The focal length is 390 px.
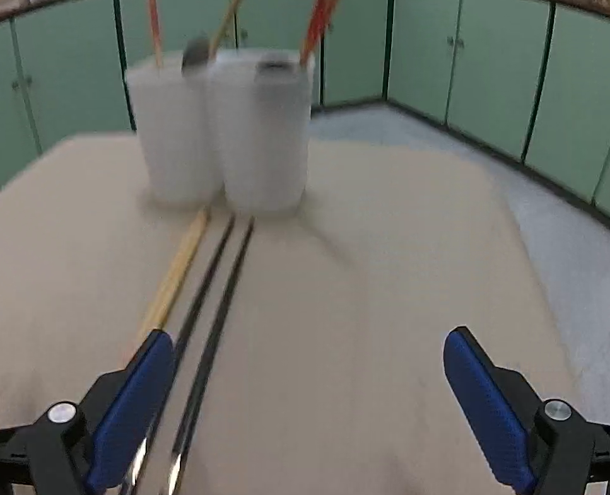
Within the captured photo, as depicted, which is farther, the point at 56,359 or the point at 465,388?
the point at 56,359

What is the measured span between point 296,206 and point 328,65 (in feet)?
5.644

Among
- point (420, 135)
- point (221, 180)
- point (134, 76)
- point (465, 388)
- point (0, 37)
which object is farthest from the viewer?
point (420, 135)

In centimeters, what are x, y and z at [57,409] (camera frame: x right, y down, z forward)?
(-5.3, 3.5, 6.6)

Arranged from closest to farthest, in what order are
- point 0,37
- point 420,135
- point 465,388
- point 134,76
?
point 465,388, point 134,76, point 0,37, point 420,135

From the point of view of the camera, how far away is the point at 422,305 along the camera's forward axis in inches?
9.60

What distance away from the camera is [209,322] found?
0.233m

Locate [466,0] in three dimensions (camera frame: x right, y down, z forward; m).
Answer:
(0.715, -1.079, 1.349)

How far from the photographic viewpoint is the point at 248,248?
0.951ft

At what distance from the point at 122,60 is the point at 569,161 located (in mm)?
1829

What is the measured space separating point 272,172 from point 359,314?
13.1 centimetres

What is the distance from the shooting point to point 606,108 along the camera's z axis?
1.003 m

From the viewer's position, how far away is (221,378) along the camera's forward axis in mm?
202

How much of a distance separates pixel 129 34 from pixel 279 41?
2.208 feet

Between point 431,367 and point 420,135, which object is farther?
point 420,135

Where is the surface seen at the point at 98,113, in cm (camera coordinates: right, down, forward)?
(-86.4, -54.4, 137.8)

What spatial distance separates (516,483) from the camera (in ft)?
0.191

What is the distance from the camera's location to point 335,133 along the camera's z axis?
1.765 m

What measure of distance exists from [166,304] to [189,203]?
4.84 inches

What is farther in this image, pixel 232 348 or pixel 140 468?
pixel 232 348

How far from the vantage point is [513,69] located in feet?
4.275

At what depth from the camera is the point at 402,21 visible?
173.8 cm

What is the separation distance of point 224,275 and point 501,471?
0.225 meters
